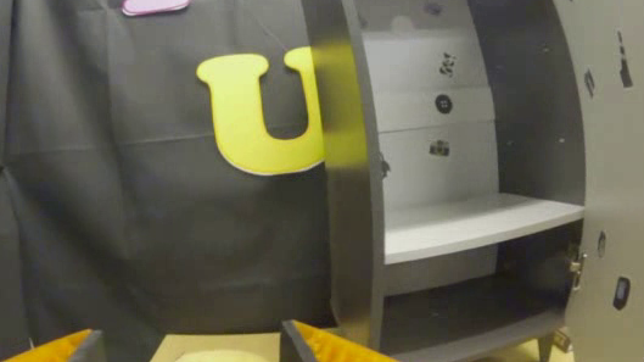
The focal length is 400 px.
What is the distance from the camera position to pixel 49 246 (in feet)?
2.23

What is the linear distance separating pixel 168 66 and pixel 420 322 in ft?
2.43

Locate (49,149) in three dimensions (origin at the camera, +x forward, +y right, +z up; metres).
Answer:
(0.657, -0.557, 0.064)

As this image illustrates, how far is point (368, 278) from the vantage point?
46.1 centimetres

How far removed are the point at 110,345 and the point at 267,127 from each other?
682mm

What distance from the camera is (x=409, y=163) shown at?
0.71 metres

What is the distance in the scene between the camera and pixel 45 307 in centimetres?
69.0

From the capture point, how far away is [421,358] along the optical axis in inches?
19.39

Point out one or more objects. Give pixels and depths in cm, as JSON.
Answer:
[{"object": "dark grey cabinet", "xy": [347, 96], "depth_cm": 47.4}]

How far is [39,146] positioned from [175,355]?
0.59 meters

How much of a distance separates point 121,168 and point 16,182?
0.25 meters

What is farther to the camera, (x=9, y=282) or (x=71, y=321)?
(x=71, y=321)

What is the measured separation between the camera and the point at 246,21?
782 mm

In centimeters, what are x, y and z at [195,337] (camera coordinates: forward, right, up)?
(79.5, -25.8, -41.3)

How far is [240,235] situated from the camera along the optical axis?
2.556 ft

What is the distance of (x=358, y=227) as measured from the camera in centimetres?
50.3
